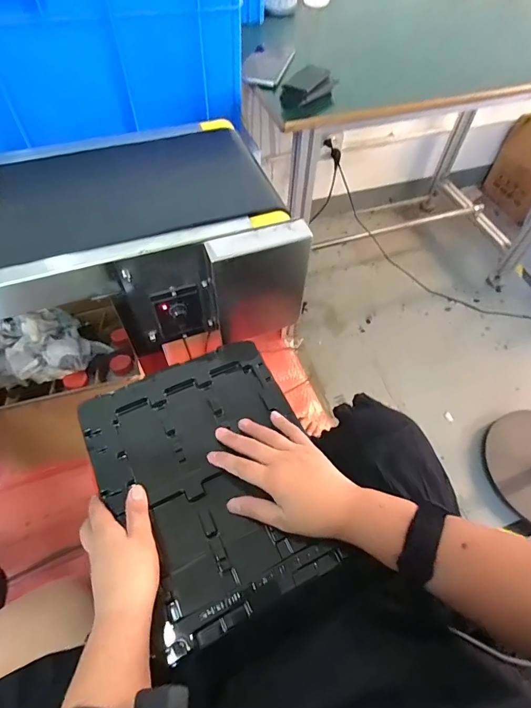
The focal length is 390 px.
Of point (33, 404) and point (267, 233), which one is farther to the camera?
point (33, 404)

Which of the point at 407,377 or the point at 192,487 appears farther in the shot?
the point at 407,377

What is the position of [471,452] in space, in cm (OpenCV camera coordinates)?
(60.0, 28.6, 114.9)

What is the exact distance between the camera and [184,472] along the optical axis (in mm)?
420

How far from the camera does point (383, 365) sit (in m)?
1.294

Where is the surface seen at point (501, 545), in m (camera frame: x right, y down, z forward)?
(0.185, 0.150, 0.308)

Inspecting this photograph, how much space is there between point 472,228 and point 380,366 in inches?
24.86

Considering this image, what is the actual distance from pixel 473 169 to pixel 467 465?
1310 millimetres

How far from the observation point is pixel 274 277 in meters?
0.695

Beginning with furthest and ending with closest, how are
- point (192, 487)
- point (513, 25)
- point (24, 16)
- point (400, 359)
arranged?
point (400, 359) → point (513, 25) → point (24, 16) → point (192, 487)

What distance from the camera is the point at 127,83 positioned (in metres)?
0.629

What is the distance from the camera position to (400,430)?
51.6 cm

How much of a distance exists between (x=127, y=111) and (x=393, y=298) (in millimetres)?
1076

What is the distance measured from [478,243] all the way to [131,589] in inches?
61.13

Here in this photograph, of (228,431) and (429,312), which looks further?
(429,312)

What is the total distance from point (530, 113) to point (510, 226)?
426mm

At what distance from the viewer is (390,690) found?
0.973 feet

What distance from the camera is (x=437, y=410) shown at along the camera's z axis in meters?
1.227

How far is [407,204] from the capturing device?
1724 mm

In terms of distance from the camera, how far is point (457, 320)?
140.4 cm

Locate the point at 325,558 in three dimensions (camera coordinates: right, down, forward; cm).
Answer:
(5.7, 19.7, 37.9)

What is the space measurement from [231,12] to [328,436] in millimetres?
656

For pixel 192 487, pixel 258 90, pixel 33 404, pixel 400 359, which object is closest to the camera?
pixel 192 487
